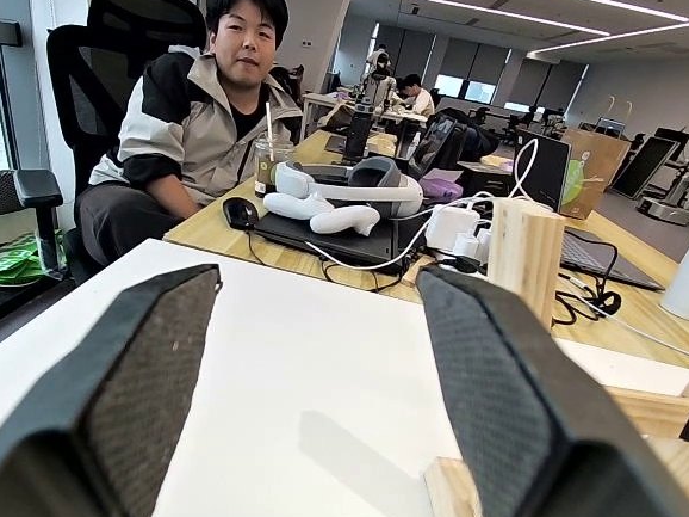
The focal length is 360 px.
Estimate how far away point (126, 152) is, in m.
0.898
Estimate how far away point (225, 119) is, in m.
0.970
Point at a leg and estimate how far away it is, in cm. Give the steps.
Position in the image: (119, 216)
Edge pixels: (82, 234), (153, 199)
Apparent size = sqrt((153 - 82)^2 + (234 - 199)^2) = 79 px
Physical size: about 18.1 cm
Depth = focal length * physical size / apparent size = 360 * 18.1 / 79 = 82.5 cm
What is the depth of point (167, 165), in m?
0.904
